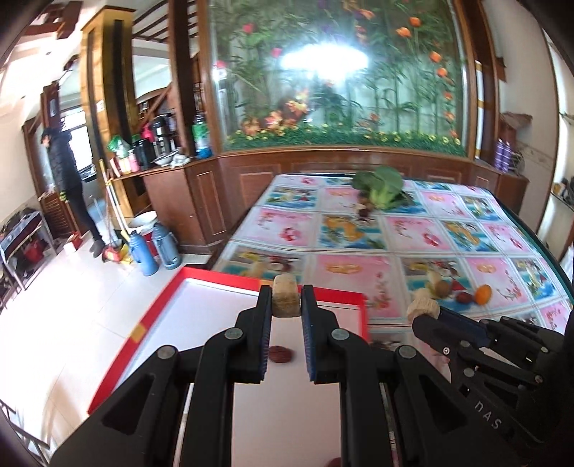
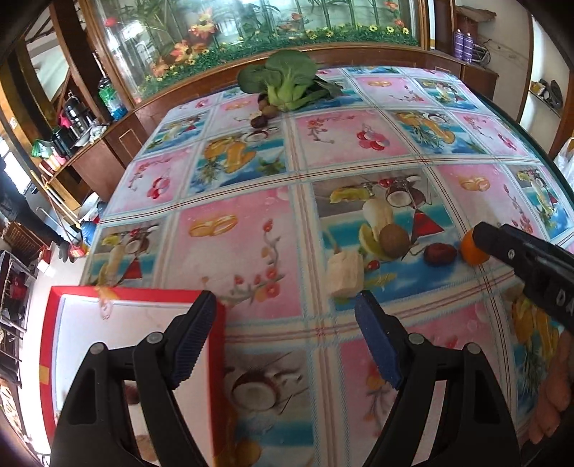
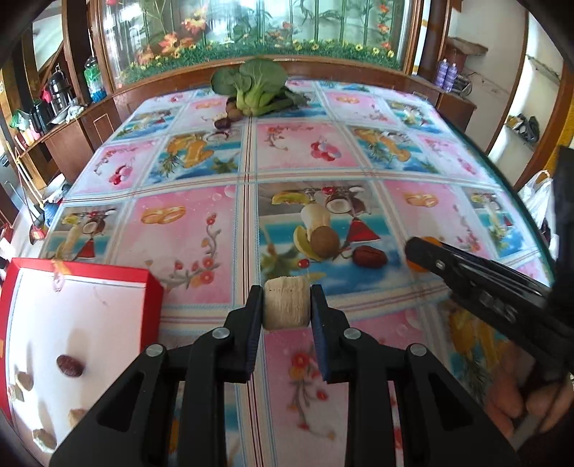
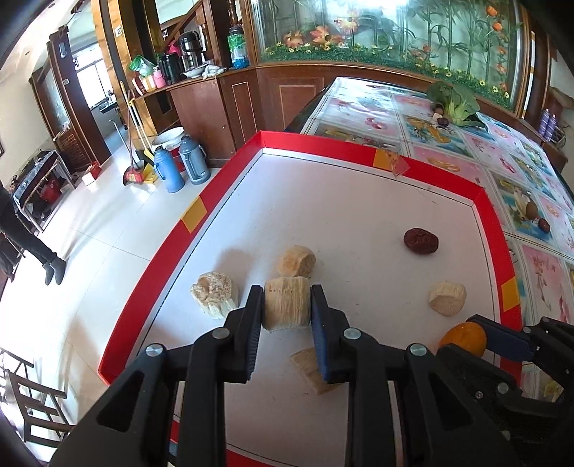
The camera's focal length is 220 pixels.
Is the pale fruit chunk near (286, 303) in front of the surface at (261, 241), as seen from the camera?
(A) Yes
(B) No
A
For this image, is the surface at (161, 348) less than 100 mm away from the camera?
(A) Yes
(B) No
A
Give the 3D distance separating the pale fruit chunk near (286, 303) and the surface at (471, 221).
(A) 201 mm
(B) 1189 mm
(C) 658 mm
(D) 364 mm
A
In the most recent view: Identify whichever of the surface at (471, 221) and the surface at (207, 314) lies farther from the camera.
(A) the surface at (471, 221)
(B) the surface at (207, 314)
A
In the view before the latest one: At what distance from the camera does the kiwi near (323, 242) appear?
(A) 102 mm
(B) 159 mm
B
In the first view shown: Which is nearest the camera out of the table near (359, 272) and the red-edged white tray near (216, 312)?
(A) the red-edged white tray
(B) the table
A
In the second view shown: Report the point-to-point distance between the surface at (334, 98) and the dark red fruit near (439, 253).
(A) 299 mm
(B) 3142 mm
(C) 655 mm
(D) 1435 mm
A
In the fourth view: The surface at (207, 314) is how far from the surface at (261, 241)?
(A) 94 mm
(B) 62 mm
B
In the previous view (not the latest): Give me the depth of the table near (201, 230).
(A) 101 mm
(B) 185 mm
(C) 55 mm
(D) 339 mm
B
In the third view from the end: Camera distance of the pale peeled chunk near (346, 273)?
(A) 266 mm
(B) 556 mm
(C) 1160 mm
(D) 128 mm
D
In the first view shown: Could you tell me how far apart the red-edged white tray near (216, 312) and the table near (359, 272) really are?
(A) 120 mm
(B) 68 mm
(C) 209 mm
C
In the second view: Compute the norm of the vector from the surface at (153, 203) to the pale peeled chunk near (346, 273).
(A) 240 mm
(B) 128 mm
A
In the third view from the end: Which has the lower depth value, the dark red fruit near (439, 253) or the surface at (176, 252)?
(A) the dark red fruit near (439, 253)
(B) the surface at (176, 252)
A
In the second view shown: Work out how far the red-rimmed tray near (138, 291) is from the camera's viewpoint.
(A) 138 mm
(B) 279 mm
A
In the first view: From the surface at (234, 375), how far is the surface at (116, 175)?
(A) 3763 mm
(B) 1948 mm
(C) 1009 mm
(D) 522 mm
B
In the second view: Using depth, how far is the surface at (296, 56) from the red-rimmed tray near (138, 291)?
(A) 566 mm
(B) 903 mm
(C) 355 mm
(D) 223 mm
C
